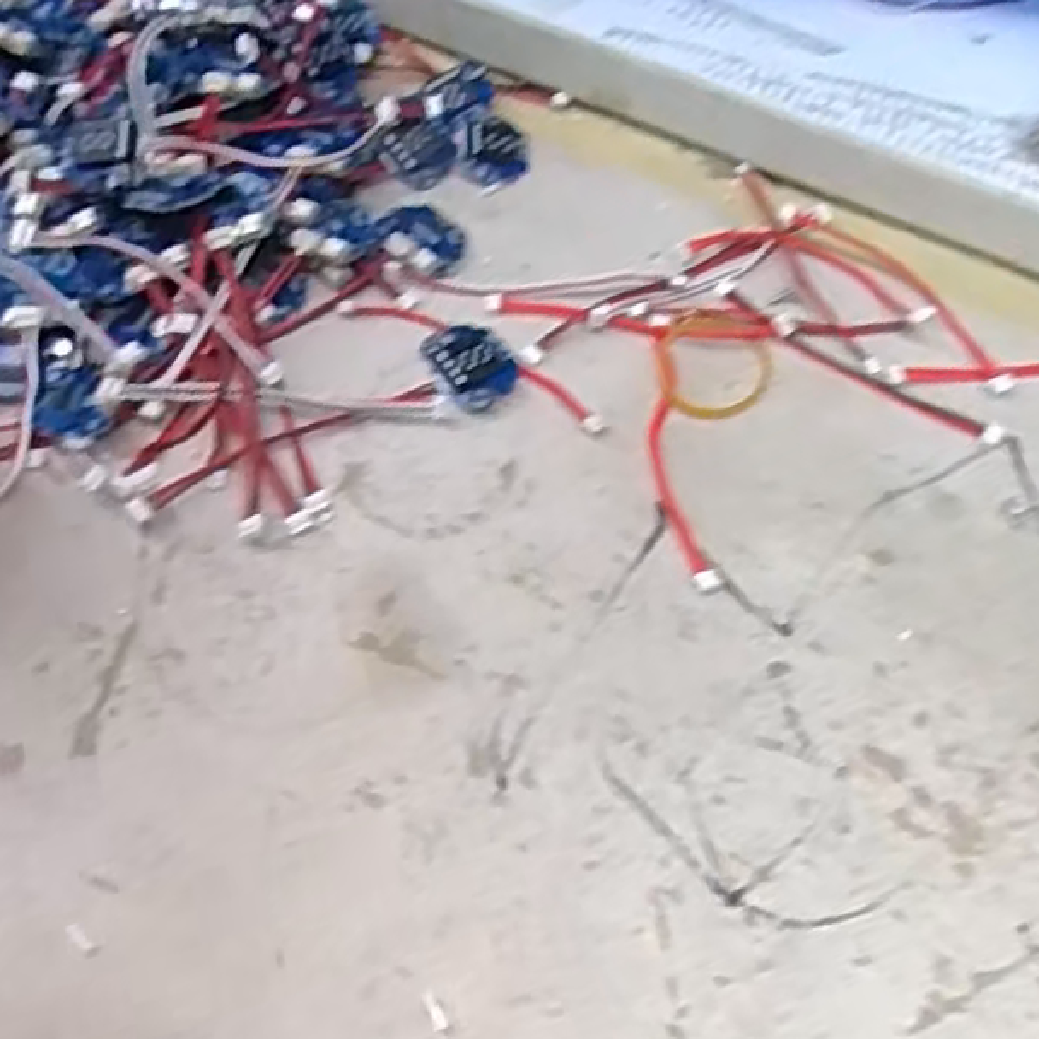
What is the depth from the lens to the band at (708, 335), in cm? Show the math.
Edge pixels: (653, 365), (772, 365)
True size across the line of sight ~ 3.4 cm
Apparent size = 772 - 653 = 119 px
Focal length ~ 1110 px
Depth = focal length * true size / apparent size = 1110 * 3.4 / 119 = 31.7 cm
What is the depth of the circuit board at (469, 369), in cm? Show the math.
Edge pixels: (445, 326), (492, 408)
True size across the line of sight ~ 2.7 cm
Apparent size = sqrt((492 - 445)**2 + (408 - 326)**2) = 95 px
Depth = focal length * true size / apparent size = 1110 * 2.7 / 95 = 31.5 cm
